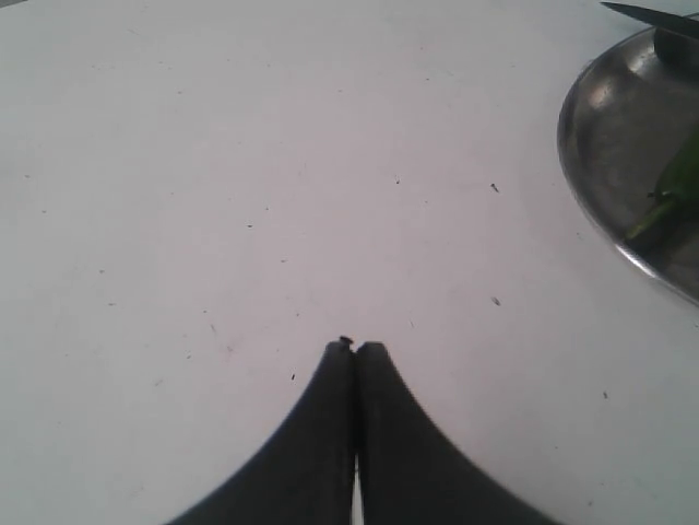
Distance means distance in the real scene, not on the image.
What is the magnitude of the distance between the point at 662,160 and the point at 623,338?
0.358 feet

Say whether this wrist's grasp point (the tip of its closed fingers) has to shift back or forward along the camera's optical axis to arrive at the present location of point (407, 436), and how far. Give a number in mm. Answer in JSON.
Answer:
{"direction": "back", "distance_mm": 41}

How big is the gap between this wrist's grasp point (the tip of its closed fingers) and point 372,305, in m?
0.129

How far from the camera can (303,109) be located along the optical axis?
36.8 centimetres

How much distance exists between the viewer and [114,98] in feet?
1.397

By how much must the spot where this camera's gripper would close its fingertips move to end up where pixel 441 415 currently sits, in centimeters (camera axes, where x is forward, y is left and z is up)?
(8.8, -3.5, -3.6)

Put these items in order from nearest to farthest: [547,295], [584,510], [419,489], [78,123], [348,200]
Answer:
[419,489]
[584,510]
[547,295]
[348,200]
[78,123]

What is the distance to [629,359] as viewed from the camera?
0.689 ft

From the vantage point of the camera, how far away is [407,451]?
75mm

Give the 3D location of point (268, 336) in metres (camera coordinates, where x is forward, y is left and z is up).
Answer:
(0.247, 0.037, -0.045)

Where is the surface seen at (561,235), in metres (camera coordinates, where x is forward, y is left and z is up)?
(0.256, -0.101, 0.001)

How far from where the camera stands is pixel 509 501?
0.063m

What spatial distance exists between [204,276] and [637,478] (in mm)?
206

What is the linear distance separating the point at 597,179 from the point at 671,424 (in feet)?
0.413

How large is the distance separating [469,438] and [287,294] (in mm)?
107

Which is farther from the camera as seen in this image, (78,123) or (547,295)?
(78,123)

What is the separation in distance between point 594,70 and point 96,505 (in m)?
0.334

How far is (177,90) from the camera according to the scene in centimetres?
41.7

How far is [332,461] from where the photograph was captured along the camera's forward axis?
7.3 cm

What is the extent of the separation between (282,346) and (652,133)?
22.1 cm

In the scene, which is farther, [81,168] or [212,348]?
[81,168]

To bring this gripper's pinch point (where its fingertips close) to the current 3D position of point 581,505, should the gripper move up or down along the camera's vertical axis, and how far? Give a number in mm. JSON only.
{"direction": "down", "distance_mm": 57}

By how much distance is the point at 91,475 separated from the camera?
0.712 ft

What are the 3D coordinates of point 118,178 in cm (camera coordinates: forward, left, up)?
(35.1, 14.9, 3.8)

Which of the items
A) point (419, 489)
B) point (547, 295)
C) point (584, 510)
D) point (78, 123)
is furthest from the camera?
point (78, 123)

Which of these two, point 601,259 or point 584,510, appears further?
point 601,259

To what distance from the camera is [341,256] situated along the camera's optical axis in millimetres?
272
